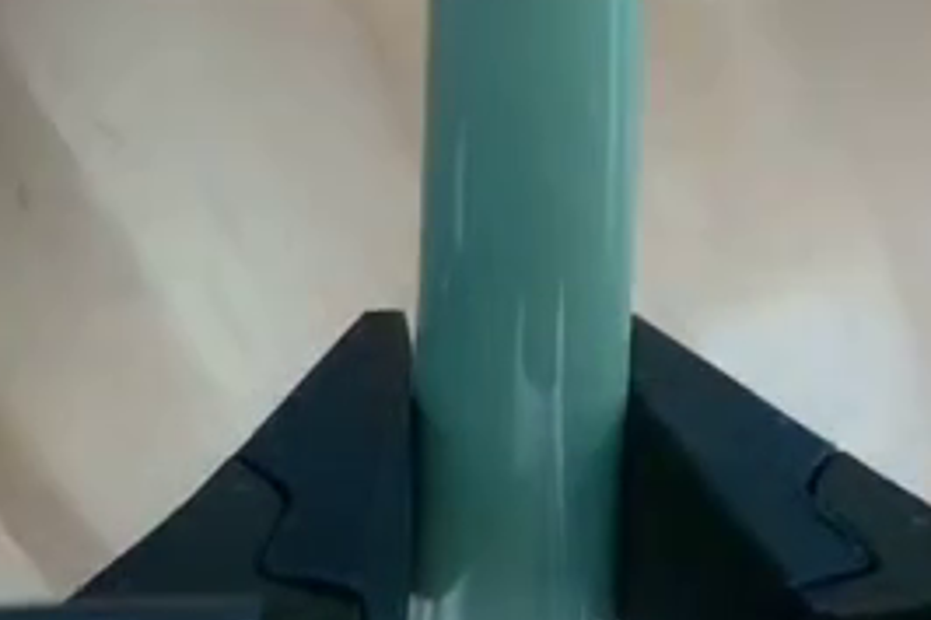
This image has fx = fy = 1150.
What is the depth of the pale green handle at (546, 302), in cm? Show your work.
True size ~ 1.5 cm
Edge pixels: (422, 298), (629, 306)
Size in pixels = sqrt((629 - 422)**2 + (306 - 298)**2) = 207 px
Distance = focal length * true size / size in pixels = 1150 * 1.5 / 207 = 8.3 cm
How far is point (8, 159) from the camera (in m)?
0.152
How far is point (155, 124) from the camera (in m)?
0.149
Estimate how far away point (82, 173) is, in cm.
15.2
